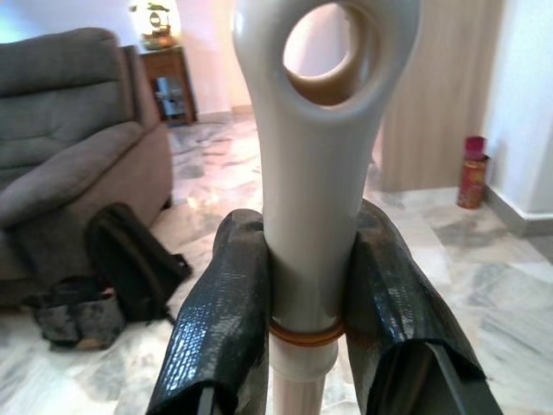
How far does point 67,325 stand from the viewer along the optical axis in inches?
41.16

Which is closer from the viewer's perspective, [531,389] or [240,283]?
[240,283]

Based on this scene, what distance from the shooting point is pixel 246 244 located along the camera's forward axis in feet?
0.24

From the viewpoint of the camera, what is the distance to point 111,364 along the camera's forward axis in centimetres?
106.6

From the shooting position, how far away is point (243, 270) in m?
0.07

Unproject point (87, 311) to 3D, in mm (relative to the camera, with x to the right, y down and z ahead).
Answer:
(-571, 316, 1051)

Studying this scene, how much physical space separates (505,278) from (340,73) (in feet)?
4.37

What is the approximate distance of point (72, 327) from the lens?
1.05m

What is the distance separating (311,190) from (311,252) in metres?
0.01

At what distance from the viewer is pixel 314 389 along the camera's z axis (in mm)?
114

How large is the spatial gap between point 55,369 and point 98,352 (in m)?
0.12

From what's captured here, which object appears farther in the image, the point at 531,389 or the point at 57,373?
the point at 57,373

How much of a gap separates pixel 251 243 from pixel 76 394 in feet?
3.97

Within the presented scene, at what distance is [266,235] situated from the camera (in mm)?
77

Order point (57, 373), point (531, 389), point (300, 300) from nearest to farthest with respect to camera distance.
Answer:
point (300, 300) < point (531, 389) < point (57, 373)

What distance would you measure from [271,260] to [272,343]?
0.098ft

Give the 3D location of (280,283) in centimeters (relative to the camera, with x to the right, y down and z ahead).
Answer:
(0.0, 1.8, 8.0)

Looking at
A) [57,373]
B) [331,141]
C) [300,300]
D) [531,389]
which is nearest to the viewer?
[331,141]

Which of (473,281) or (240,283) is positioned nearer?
(240,283)

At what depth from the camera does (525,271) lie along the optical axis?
116.3 cm

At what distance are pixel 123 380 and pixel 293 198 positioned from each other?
116.6 cm

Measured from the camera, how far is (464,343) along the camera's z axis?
0.213ft

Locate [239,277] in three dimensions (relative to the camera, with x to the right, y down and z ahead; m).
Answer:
(-0.007, 0.013, 0.065)
